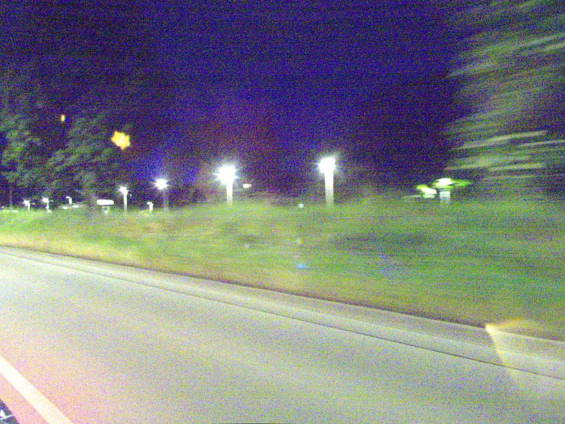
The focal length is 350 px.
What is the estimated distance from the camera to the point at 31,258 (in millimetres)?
12422

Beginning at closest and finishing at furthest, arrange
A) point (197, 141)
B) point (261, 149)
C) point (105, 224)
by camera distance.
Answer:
point (105, 224)
point (197, 141)
point (261, 149)

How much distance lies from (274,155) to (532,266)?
33.1 m

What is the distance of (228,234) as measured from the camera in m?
9.72

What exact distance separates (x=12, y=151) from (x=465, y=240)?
72.0 ft

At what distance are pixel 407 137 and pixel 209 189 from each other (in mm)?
22208

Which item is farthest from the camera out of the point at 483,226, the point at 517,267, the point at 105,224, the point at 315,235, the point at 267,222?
the point at 105,224

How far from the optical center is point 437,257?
6000 millimetres

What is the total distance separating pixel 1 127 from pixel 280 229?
53.5 feet

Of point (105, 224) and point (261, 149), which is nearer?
point (105, 224)

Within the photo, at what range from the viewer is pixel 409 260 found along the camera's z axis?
6300mm

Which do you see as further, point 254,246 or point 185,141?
point 185,141

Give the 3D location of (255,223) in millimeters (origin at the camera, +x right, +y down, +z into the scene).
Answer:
(-754, 294, 9594)

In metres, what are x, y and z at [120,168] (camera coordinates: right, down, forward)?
(-7.98, -2.11, 16.79)

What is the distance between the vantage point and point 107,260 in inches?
392

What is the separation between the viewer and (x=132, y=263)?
30.0ft

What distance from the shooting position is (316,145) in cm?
3431

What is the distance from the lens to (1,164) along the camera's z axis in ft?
59.9

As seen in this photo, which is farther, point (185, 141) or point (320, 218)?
point (185, 141)

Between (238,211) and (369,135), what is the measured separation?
62.1 ft

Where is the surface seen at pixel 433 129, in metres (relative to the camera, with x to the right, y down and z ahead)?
(9.85, -5.27, 23.87)

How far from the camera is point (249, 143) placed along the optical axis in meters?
37.9

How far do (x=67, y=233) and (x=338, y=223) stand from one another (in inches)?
443
